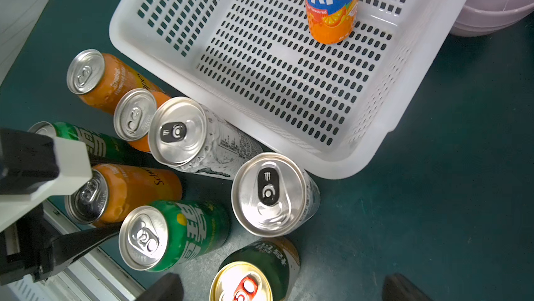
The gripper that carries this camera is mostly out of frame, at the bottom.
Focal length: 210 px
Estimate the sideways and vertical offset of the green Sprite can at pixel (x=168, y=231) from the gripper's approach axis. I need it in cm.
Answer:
Left by 10.1 centimeters, down by 4.7 centimeters
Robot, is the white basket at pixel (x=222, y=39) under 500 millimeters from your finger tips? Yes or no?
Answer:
Yes
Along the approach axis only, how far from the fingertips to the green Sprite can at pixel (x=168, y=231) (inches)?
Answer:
3.3 inches
